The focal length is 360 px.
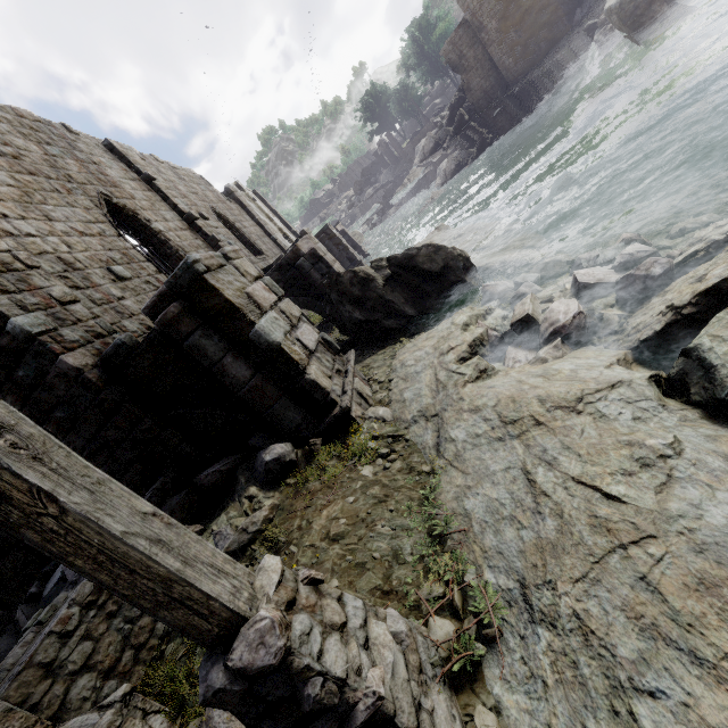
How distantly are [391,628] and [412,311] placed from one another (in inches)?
299

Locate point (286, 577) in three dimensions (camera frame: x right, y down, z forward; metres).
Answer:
(-0.48, 1.30, 2.22)

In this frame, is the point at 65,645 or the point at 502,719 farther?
the point at 65,645

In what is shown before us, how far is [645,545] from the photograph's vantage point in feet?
7.52

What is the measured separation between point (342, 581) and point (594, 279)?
18.4ft

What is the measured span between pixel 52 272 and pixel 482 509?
26.0 ft

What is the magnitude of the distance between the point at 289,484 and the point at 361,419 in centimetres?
158

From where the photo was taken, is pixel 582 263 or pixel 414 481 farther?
pixel 582 263

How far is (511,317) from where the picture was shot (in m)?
6.79

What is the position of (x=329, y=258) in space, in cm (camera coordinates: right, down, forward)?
(-135, -411, 1421)

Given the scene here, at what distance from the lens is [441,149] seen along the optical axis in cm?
4197

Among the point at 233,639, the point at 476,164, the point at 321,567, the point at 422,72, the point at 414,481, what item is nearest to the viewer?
the point at 233,639

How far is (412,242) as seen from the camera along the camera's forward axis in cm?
1991

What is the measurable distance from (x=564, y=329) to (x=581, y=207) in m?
7.06

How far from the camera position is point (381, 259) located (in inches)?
373

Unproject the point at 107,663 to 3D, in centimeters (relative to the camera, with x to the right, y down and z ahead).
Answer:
(-239, 279, 339)

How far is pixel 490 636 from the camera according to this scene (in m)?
2.62

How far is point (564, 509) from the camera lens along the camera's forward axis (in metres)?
2.82

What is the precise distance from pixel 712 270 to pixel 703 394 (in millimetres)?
2099

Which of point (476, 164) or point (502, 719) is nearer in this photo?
point (502, 719)

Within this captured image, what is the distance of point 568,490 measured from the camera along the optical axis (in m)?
2.91

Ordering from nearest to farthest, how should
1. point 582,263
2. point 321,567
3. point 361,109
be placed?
point 321,567 → point 582,263 → point 361,109

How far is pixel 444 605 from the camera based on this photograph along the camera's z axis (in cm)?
297
